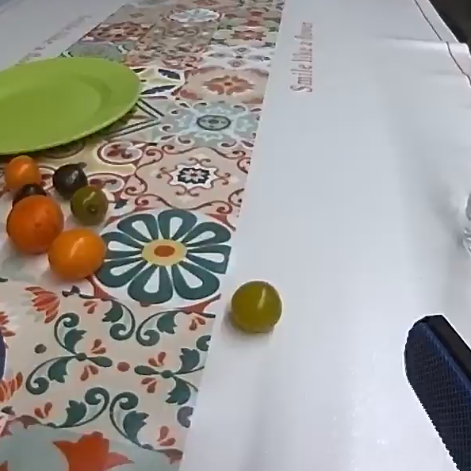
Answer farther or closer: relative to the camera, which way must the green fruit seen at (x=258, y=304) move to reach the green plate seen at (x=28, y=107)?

Farther.

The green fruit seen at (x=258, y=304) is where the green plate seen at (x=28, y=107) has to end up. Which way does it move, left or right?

Right.

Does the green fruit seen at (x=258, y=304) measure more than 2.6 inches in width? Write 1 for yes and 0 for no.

0

